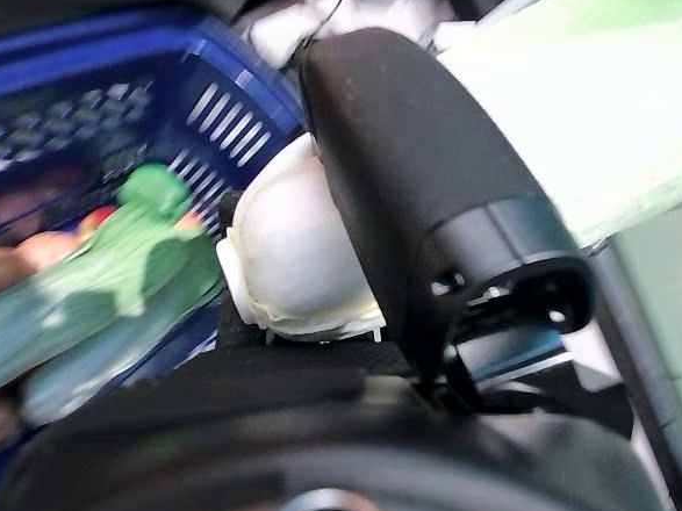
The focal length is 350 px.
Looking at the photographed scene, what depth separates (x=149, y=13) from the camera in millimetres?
319

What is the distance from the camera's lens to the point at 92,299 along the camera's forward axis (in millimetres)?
402

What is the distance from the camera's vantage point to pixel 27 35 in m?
0.26

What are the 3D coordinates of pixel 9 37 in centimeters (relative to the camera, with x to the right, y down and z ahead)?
(-25.1, -16.5, 25.4)

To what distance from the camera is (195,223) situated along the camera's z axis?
0.51 meters

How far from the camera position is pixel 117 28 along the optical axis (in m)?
0.30

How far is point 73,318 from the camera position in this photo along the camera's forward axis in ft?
1.26

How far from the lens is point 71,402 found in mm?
394

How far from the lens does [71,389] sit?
393 mm

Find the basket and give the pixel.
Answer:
(110, 99)
